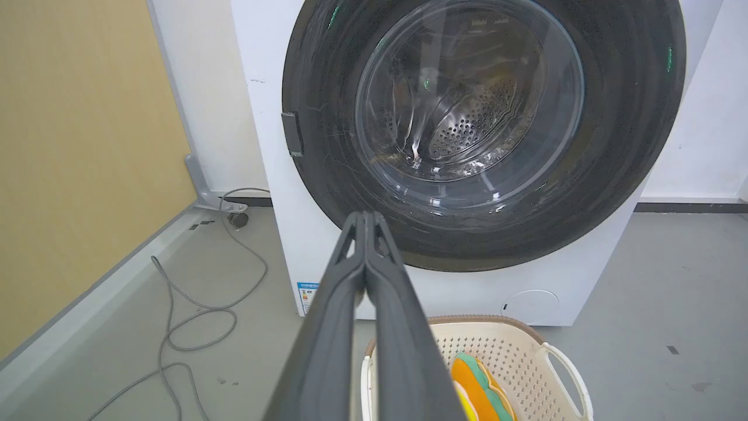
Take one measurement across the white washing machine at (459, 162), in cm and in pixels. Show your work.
Actual size ≈ 55.0 cm
Edge pixels: (264, 162), (653, 162)
Size in the image = 653 - 264 = 389 px
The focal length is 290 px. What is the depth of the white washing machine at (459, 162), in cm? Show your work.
Distance from the camera = focal length * actual size / size in the image = 290 * 55.0 / 389 = 41.0 cm
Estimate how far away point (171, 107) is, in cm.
93.8
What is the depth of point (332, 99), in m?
0.395
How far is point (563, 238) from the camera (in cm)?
42.7
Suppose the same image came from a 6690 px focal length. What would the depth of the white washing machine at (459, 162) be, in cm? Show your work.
Distance from the camera = focal length * actual size / size in the image = 6690 * 55.0 / 389 = 945.9 cm
